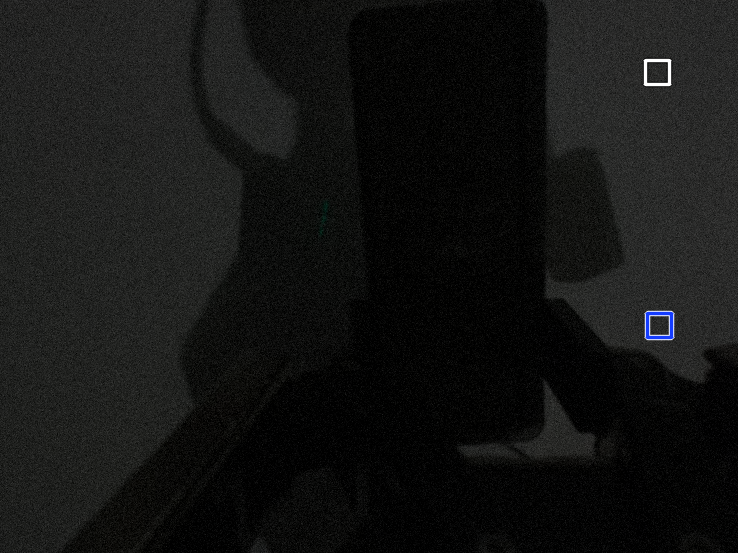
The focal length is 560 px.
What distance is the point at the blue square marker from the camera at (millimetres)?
241 mm.

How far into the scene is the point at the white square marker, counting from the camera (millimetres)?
257 mm.

